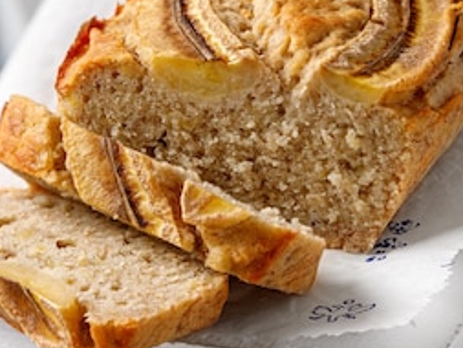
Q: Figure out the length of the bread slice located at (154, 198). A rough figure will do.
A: ~110 mm.
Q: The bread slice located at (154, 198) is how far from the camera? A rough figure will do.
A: ~838 mm.
